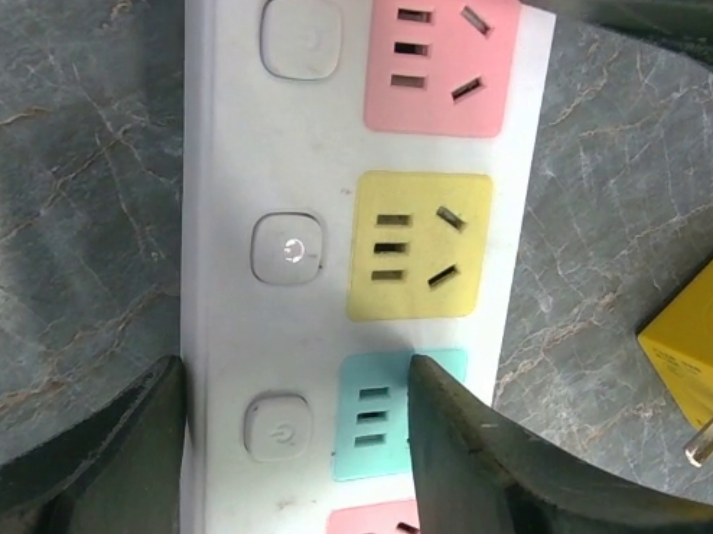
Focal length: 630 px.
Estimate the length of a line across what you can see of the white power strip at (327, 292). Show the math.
Physical size ≈ 7.8 cm
Edge pixels: (182, 290), (508, 295)
Size in pixels = √((508 − 182)² + (295 − 290)²) = 326 px
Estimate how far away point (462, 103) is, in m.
0.13
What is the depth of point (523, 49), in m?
0.14
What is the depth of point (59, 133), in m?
0.14
